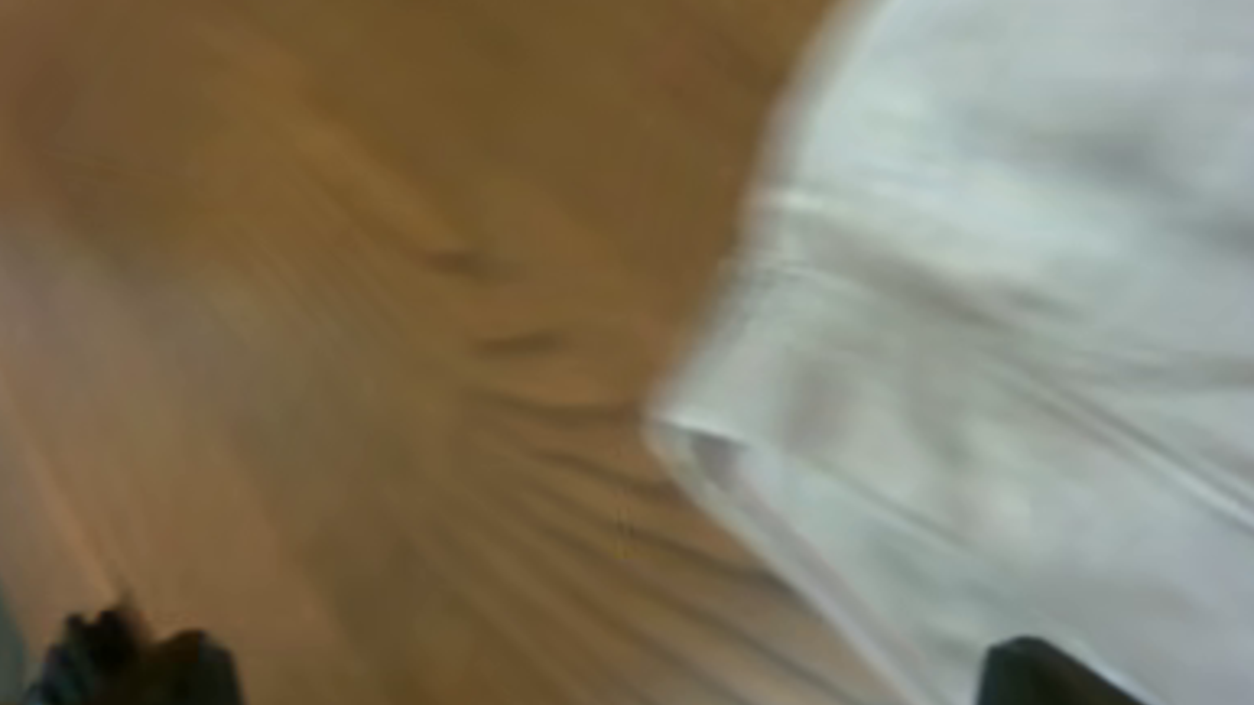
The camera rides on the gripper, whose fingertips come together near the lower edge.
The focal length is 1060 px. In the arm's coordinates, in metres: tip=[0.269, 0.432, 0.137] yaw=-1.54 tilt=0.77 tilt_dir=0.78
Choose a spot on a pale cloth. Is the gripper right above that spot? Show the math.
Pale cloth: pixel (1167, 381)
Where the gripper would land: (991, 543)
Offset right in the image: about 0.033 m
Offset up in the image: about 0.032 m
Image right, in the arm's axes = (cos(yaw), sin(yaw)) = (cos(-1.54), sin(-1.54)) = (0.031, -1.000)
Image up, in the arm's axes = (-sin(yaw), cos(yaw)) = (1.000, 0.031)
Move = offset right * image right + offset up * image up = 0.033 * (0.031, -1.000) + 0.032 * (1.000, 0.031) = (0.033, -0.032) m
Target = tip + move = (0.269, 0.432) + (0.033, -0.032) = (0.302, 0.400) m
Length of the move = sqrt(0.033^2 + (-0.032)^2) = 0.046 m
Lined up (within 0.02 m)? 0.046 >= 0.02, so no
